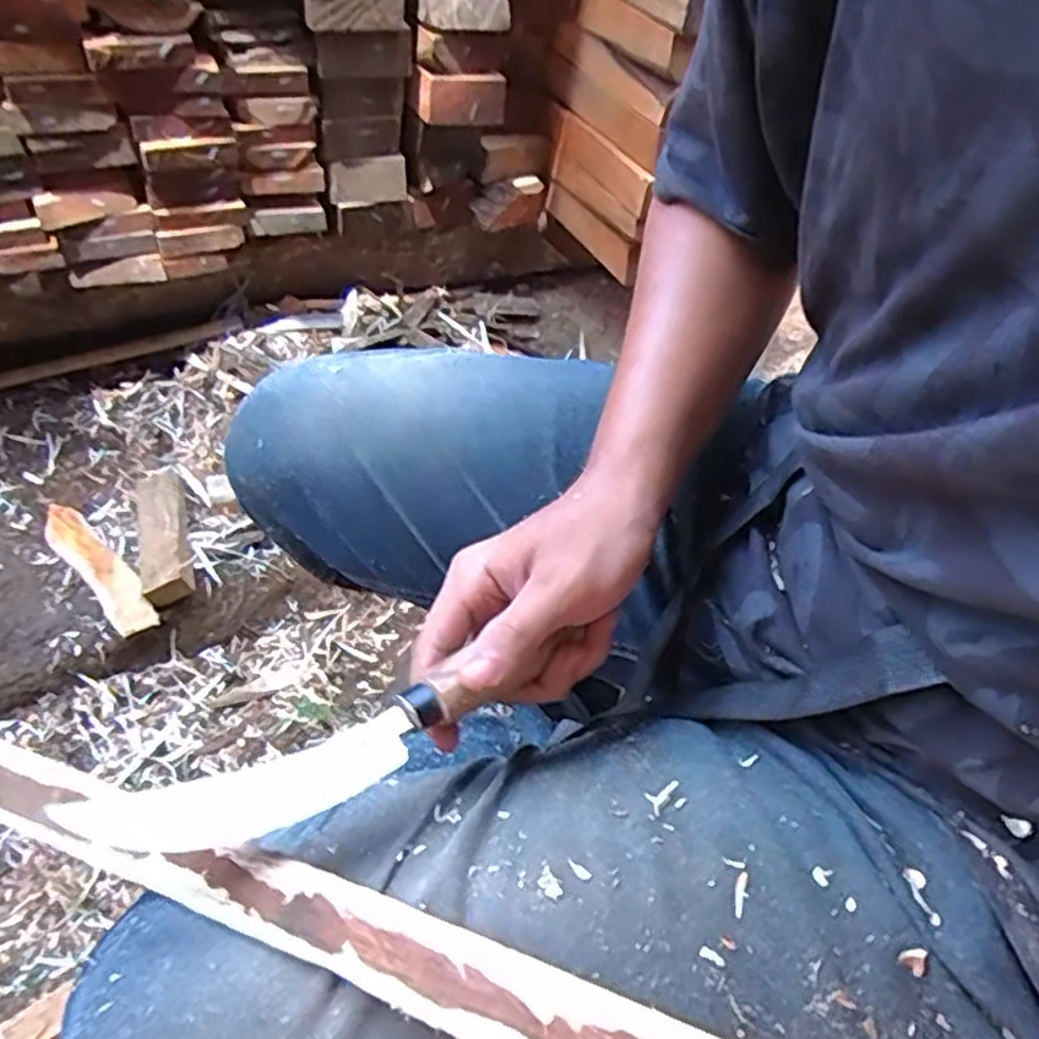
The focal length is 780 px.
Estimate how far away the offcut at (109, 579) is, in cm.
104.2
